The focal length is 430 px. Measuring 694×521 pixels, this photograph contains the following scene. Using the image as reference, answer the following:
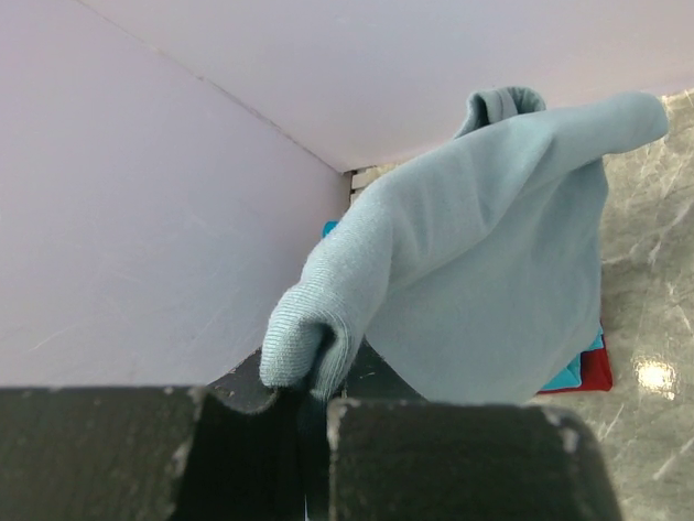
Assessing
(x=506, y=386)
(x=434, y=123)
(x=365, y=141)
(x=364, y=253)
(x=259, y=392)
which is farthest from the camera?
(x=365, y=141)

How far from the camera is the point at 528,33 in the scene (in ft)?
1.18

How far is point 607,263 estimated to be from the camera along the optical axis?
1.303ft

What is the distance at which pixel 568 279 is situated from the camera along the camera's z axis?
24.4 centimetres

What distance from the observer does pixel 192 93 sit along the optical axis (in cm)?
45.6

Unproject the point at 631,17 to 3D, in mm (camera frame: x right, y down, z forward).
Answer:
(222, -189, 334)

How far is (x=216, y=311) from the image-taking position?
456mm

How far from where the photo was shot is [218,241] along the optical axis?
467 millimetres

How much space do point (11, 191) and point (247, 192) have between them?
0.23 meters

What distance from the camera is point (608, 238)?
0.40 m

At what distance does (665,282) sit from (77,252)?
1.632 feet

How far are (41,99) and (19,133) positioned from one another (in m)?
0.04

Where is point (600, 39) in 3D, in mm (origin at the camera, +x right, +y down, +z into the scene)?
(212, -185, 358)

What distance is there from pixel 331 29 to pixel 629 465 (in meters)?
0.45

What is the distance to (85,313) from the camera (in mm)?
353

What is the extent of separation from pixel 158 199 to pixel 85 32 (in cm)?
15.4

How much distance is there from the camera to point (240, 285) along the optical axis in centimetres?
48.7

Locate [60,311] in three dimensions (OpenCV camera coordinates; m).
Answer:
(-0.228, 0.040, 0.338)

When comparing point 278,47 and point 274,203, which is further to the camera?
point 274,203

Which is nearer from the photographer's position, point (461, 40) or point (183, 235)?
point (461, 40)

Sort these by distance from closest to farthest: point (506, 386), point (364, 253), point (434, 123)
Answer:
point (364, 253), point (506, 386), point (434, 123)

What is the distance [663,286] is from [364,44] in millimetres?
339

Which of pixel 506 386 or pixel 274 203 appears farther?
pixel 274 203
